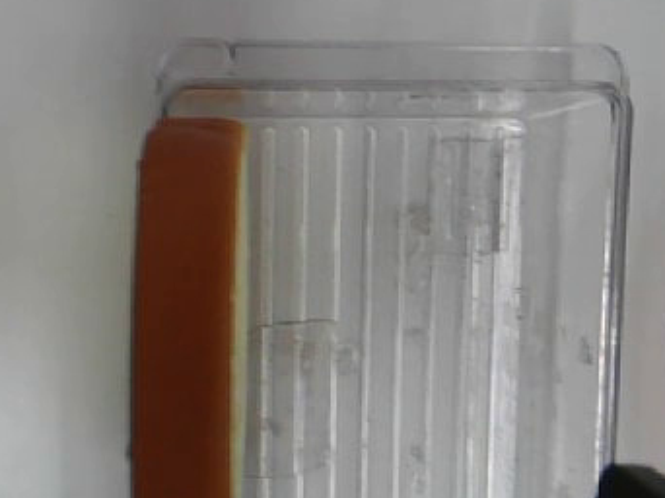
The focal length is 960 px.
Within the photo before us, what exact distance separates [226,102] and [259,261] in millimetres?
53

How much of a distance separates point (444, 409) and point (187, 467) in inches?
6.88

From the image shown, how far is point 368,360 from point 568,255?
0.257ft

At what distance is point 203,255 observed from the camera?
17.1cm

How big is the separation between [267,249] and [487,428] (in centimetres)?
9.9

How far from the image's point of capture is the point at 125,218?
30.2cm

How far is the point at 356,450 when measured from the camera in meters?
0.33

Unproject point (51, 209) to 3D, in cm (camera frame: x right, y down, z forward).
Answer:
(-8.8, -1.3, 29.5)

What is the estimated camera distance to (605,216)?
0.34 m

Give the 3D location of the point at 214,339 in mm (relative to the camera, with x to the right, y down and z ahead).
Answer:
(-21, 16, 171)

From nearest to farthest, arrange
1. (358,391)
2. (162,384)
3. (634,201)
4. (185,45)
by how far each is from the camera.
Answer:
1. (162,384)
2. (185,45)
3. (358,391)
4. (634,201)

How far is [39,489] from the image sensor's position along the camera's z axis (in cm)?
29.8

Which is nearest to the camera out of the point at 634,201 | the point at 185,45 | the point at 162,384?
the point at 162,384

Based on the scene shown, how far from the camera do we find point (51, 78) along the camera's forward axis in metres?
0.29

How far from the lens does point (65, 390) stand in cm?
29.9

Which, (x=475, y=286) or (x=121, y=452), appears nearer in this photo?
(x=121, y=452)

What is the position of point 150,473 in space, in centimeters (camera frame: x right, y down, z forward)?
(-3.3, 4.0, 16.9)

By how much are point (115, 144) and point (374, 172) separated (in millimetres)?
86

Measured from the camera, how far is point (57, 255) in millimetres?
296

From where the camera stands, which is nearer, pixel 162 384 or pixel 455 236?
pixel 162 384

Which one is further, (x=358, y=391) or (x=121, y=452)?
(x=358, y=391)

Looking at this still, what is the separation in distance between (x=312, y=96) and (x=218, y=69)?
3.2 cm

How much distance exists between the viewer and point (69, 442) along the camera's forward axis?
0.30m
